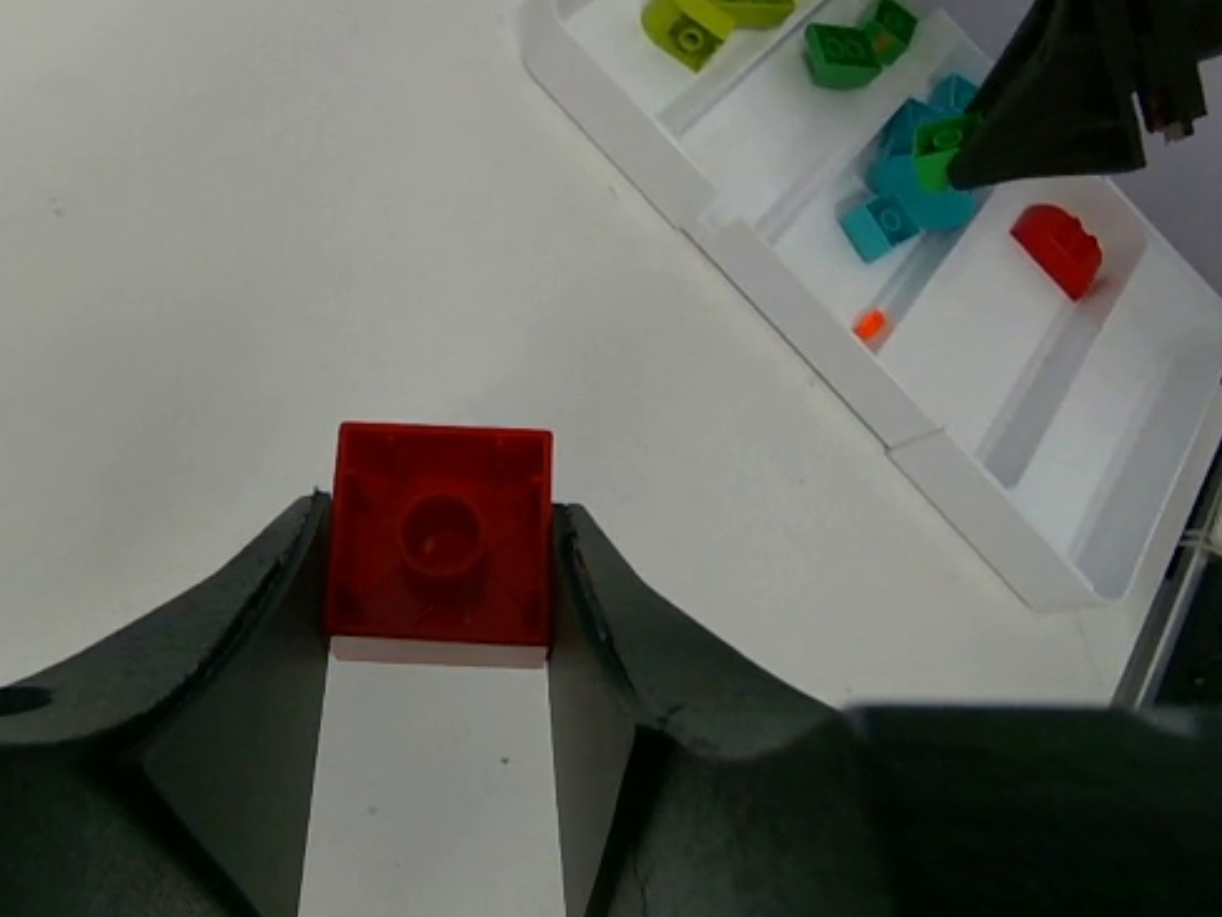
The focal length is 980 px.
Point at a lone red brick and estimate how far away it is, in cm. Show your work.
Location: (1057, 246)
Opposite edges: (1024, 209), (1095, 280)
Size in pixels = √((1095 − 1024)² + (280 − 209)²) = 100 px
Physical size ≈ 6.4 cm
Distance = focal length × physical size ÷ size in pixels = 980 × 6.4 ÷ 100 = 62.7 cm
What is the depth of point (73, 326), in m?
0.402
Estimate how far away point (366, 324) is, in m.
0.452
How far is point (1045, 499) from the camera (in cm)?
56.8
